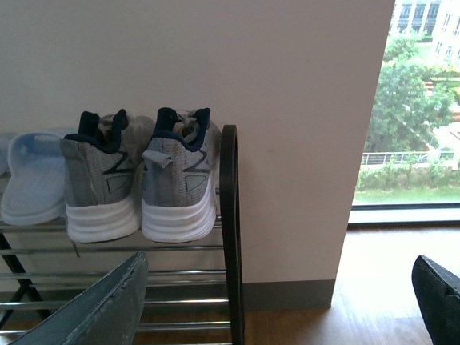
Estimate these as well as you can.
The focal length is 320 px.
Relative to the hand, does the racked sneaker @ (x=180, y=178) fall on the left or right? My answer: left.
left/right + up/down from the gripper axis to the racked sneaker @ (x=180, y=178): Move the gripper 8.9 cm to the left and 9.1 cm down.
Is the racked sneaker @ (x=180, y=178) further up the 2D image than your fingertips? Yes.
